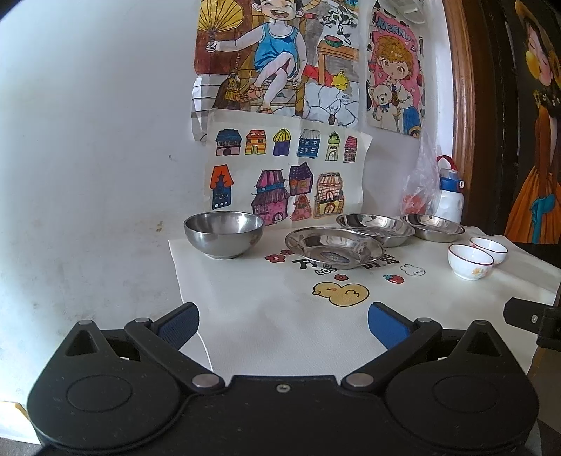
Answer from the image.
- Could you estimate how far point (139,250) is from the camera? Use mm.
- Looks like 419 millimeters.
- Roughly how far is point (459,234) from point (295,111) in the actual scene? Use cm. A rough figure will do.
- Somewhere around 44 centimeters.
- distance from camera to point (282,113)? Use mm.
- It's about 459 millimeters away.
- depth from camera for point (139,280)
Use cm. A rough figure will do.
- The depth is 43 centimeters.
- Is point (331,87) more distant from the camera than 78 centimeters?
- no
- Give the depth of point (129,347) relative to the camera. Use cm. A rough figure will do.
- Estimated at 8 centimeters.
